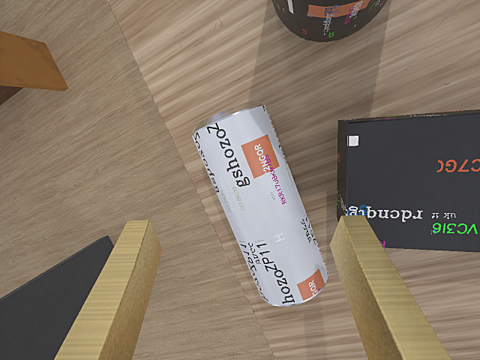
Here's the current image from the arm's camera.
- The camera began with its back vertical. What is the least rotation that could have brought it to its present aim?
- 69 degrees
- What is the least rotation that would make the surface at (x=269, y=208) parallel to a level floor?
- 23 degrees
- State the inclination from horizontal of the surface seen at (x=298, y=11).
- 90 degrees
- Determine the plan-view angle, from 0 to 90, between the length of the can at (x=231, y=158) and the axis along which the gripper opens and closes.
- 69 degrees
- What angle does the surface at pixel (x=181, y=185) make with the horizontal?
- 0 degrees
